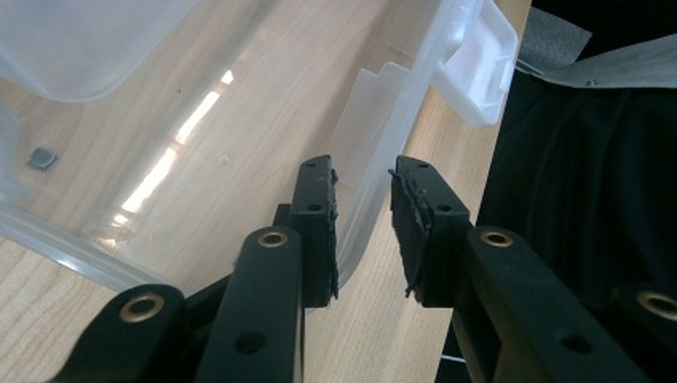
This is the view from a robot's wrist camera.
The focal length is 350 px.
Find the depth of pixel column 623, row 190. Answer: ~9.1in
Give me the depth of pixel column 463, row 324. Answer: ~3.1in
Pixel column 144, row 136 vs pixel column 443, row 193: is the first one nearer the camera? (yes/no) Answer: no
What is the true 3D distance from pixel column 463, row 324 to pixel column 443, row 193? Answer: ~1.3in
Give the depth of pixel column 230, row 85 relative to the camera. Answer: ~8.7in
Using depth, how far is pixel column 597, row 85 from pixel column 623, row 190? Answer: ~5.4in
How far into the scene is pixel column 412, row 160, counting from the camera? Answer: ~4.5in
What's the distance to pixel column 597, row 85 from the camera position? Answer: ~12.5in
